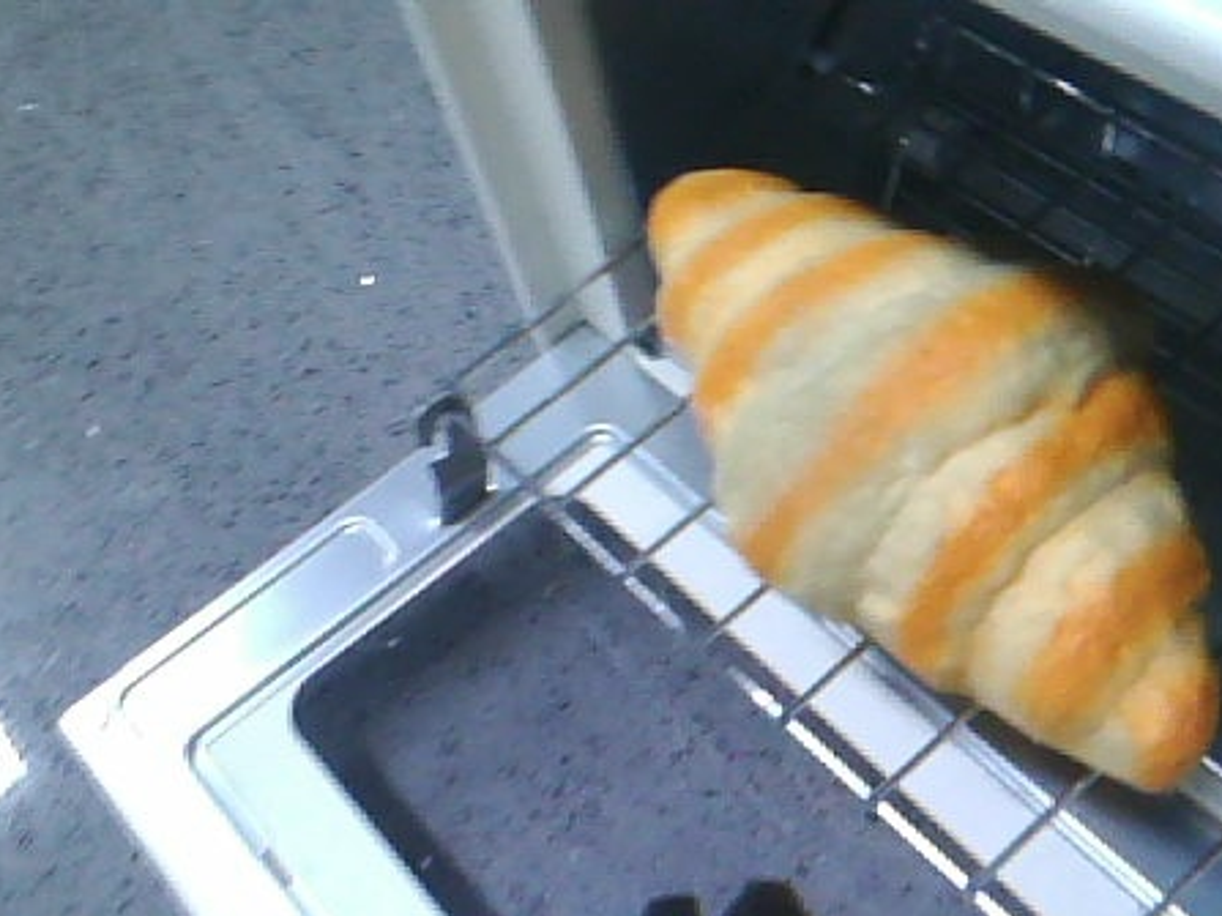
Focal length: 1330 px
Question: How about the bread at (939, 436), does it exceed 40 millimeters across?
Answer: yes

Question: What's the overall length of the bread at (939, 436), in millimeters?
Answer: approximately 118 millimeters

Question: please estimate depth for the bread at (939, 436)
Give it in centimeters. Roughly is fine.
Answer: approximately 22 centimeters

